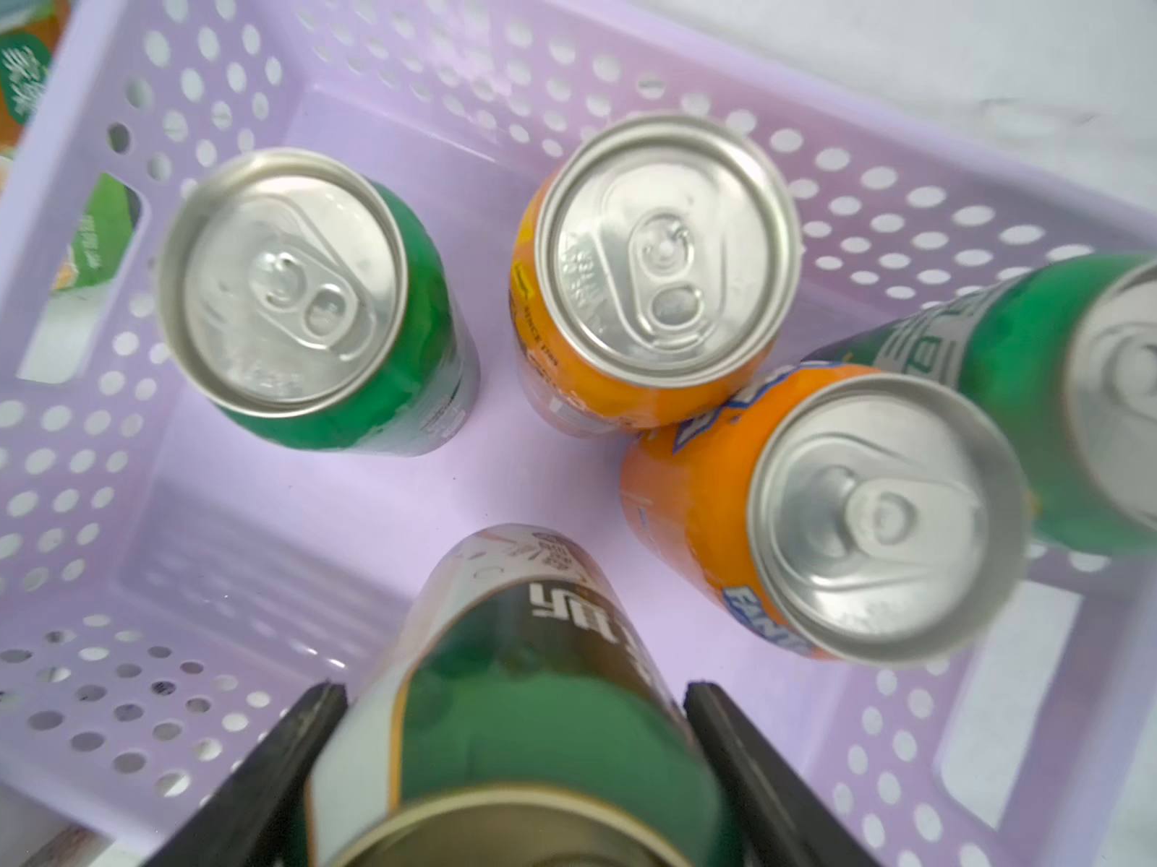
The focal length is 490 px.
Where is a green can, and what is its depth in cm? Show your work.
Position in the image: (309, 317)
Endpoints: (256, 433), (390, 192)
Size in pixels = √((390 - 256)² + (433 - 192)²) = 276 px
Actual size ≈ 5.7 cm
Depth = focal length × actual size / size in pixels = 490 × 5.7 / 276 = 10.1 cm
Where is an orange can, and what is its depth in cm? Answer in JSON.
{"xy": [656, 242], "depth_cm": 10.3}
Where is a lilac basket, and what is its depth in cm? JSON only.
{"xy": [121, 573], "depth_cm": 21.8}
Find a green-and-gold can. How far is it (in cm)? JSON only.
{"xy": [512, 751], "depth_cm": 5.6}
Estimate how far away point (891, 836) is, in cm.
16.3
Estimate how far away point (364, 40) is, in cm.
18.3
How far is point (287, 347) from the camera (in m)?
0.104
